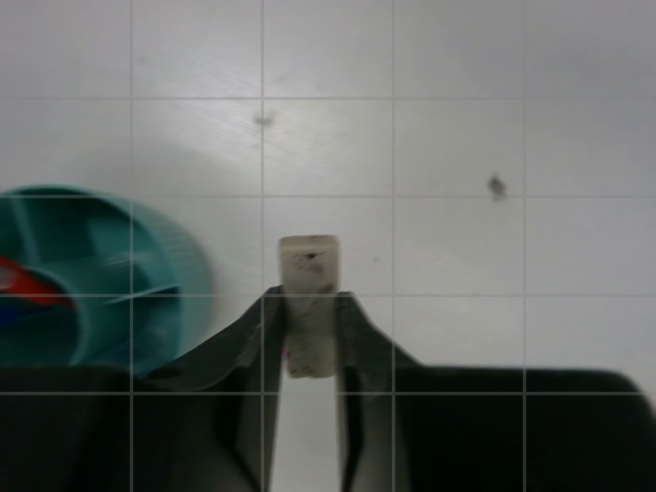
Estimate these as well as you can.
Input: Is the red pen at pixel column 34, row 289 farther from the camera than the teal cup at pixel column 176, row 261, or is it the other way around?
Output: The teal cup is the farther one.
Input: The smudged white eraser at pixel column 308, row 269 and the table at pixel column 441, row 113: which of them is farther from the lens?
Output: The table, by depth.
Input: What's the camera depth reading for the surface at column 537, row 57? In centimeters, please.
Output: That's 32 centimetres.
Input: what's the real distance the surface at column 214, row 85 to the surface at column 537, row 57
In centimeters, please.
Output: Looks like 26 centimetres.
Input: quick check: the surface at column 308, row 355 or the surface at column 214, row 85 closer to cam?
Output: I'd say the surface at column 308, row 355.
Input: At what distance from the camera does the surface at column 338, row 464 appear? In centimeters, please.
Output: The depth is 33 centimetres.
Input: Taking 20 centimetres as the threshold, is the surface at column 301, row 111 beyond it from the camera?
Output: yep
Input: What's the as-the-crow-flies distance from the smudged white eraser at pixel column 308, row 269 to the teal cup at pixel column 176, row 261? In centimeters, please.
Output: Looks like 15 centimetres.
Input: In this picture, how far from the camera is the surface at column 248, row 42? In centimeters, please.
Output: Roughly 30 centimetres.
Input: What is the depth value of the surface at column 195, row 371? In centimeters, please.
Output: 7 centimetres or so.
